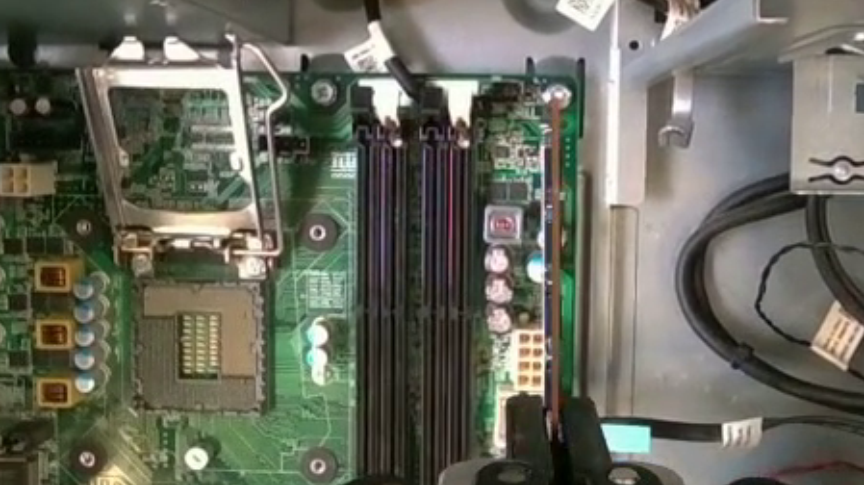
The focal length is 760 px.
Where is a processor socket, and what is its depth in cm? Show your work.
Location: (193, 331)
Opposite edges: (135, 346), (264, 346)
Span in pixels = 264 - 135 = 129 px
Real span: about 4.1 cm
Distance = focal length * real span / span in pixels = 760 * 4.1 / 129 = 24.2 cm
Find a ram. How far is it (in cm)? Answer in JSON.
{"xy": [555, 274], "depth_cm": 23.1}
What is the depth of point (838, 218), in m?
0.246
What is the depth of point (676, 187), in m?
0.250
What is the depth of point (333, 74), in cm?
23.6
